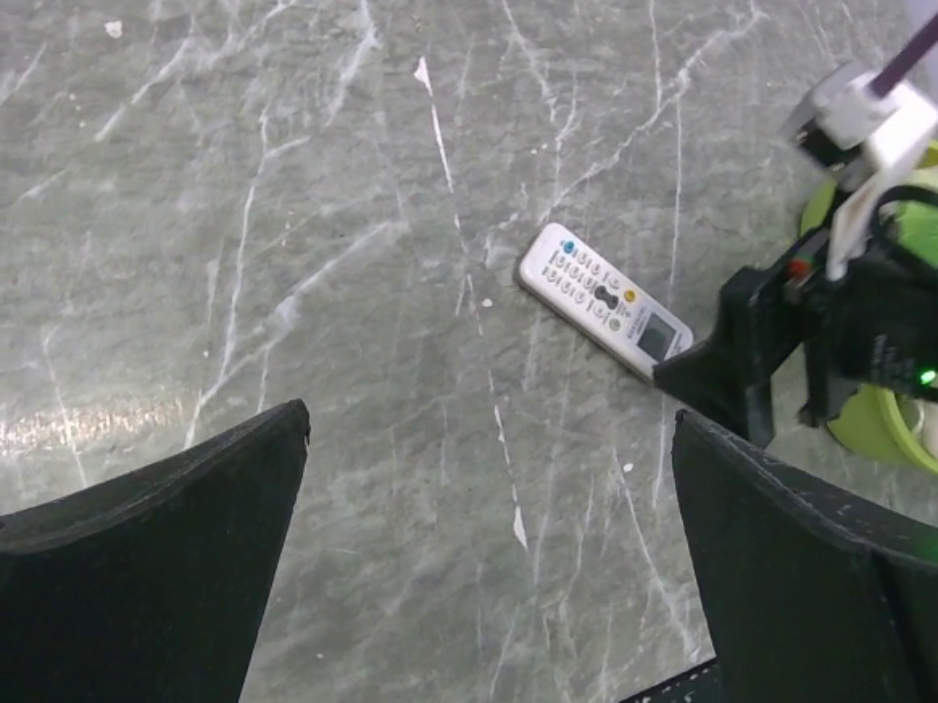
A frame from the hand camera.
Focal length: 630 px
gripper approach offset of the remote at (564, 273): 8 in
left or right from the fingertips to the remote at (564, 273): right
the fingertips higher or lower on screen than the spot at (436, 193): lower
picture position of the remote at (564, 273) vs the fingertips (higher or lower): higher
